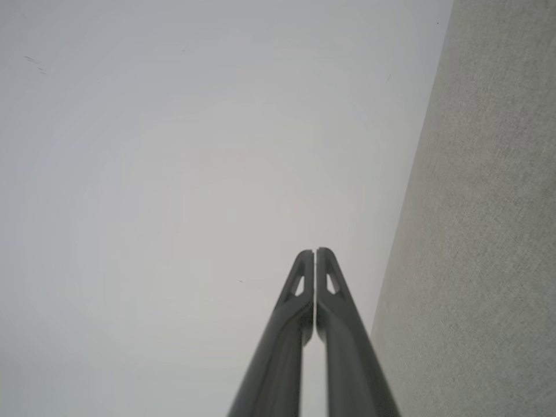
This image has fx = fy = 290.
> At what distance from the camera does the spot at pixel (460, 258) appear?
21.9 centimeters
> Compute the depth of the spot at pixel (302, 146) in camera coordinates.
52.9 centimeters
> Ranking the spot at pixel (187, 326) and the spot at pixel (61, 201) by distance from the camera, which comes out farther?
the spot at pixel (187, 326)
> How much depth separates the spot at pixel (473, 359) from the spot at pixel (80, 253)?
44.8 centimeters
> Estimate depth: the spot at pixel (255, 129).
52.5 centimeters
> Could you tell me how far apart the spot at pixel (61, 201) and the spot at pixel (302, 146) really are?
48.1 centimeters
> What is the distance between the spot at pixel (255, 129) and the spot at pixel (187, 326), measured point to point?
53.4 centimeters
